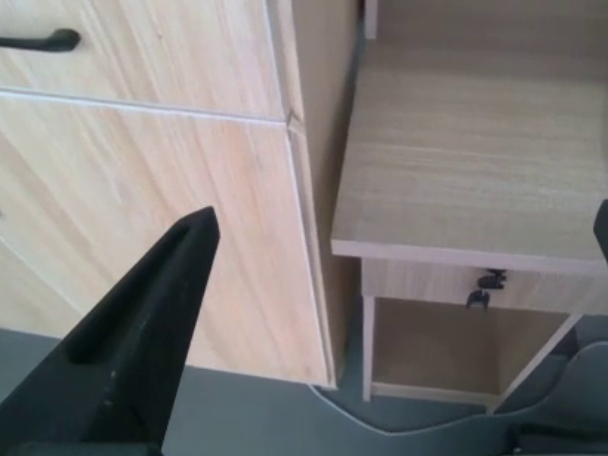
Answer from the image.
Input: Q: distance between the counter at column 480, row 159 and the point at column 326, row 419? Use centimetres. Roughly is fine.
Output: 76 cm
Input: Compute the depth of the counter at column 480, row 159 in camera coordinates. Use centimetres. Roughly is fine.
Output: 54 cm
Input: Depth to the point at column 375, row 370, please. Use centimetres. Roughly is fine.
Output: 100 cm
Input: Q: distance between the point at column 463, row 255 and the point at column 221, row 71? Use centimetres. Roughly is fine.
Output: 28 cm
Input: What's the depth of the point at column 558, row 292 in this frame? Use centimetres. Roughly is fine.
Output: 53 cm
